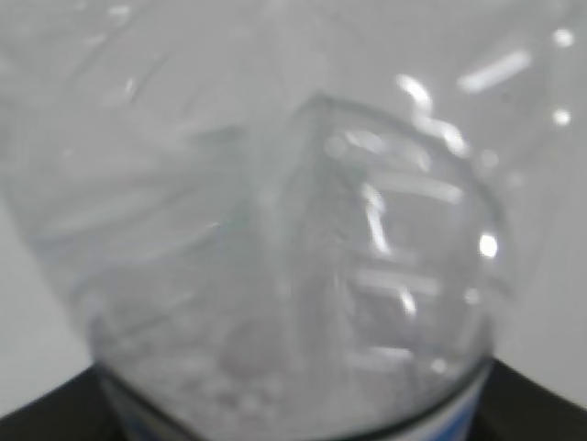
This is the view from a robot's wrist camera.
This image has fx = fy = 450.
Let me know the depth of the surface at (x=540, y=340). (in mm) approx. 227 millimeters
